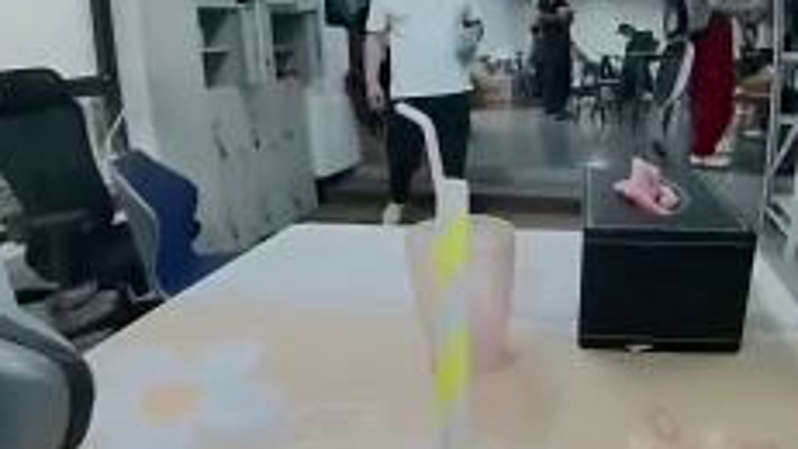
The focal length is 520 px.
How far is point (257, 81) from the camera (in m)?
2.858
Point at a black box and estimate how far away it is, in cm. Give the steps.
Pixel: (661, 281)
Edges: (584, 253), (750, 259)
Span in the image = √((750 − 584)² + (259 − 253)²) = 166 px
True span ≈ 12.0 cm
Depth = focal length × true span ÷ span in the image = 520 × 12.0 ÷ 166 = 37.6 cm
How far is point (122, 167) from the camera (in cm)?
134.3
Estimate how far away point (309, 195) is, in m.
3.472
